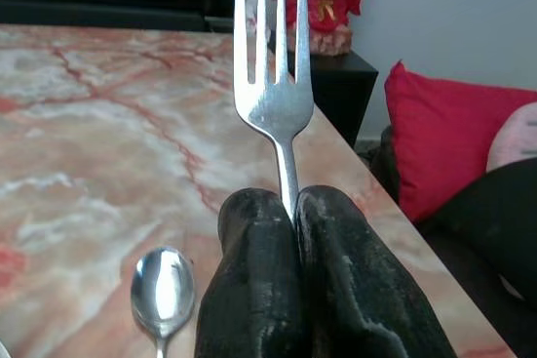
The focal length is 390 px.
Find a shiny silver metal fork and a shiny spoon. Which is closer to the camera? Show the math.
Shiny silver metal fork: pixel (276, 106), depth ≈ 11.8 cm
Shiny spoon: pixel (164, 291), depth ≈ 25.0 cm
Compare the depths: 11.8 < 25.0
Closer to the camera: shiny silver metal fork
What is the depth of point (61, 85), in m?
0.539
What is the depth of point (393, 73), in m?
0.946
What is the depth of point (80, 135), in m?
0.436
